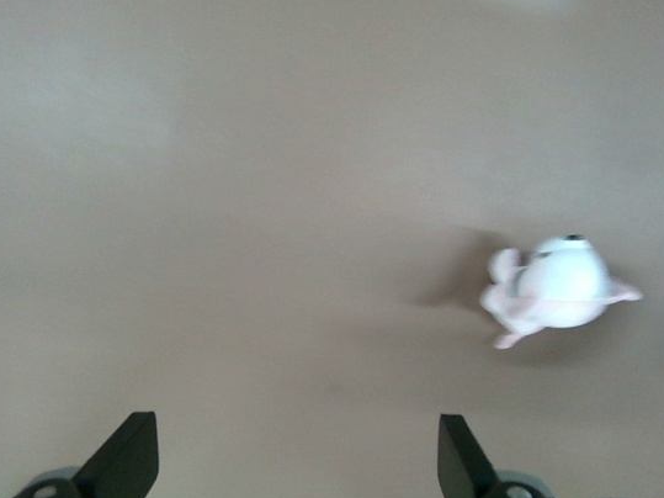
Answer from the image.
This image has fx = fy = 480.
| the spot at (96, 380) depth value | 65.4 centimeters |
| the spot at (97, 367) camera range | 65.2 centimeters |
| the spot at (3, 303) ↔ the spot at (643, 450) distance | 101.3 centimeters |
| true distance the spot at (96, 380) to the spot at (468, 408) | 55.2 centimeters |
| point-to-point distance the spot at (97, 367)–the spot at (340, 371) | 34.1 centimeters |
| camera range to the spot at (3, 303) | 62.2 centimeters |
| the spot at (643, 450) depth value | 79.4 centimeters |
